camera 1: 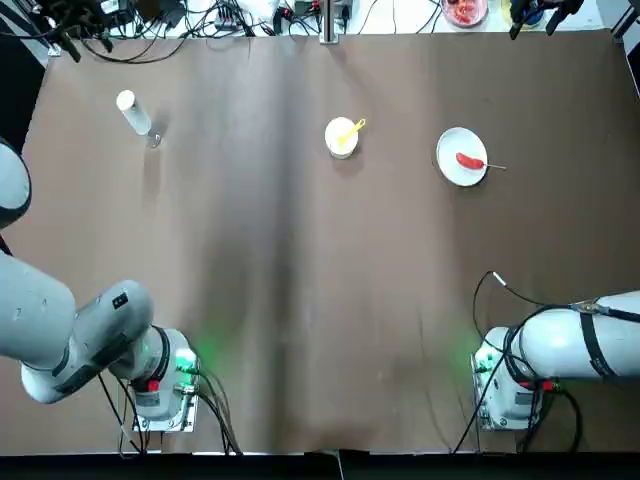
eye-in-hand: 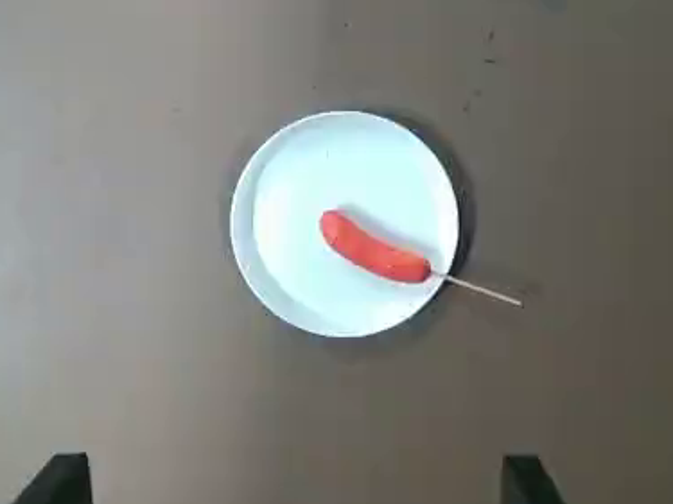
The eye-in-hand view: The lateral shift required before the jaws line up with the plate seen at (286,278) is 38mm left.
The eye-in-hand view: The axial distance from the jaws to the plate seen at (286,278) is 424mm.
